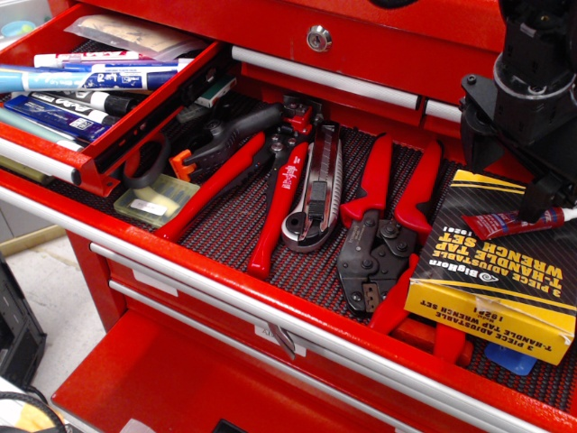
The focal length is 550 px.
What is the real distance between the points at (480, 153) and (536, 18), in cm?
12.8
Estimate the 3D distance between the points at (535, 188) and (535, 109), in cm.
5.4
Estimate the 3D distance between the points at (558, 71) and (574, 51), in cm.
2.2
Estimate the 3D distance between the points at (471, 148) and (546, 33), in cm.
12.2
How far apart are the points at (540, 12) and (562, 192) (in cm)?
10.7
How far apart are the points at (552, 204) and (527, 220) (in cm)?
3.4
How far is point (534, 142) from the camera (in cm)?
30.6
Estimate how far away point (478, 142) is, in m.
0.36
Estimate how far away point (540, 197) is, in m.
0.32
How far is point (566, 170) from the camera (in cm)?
29.7
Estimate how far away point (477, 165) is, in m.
0.38
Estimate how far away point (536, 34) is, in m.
0.25
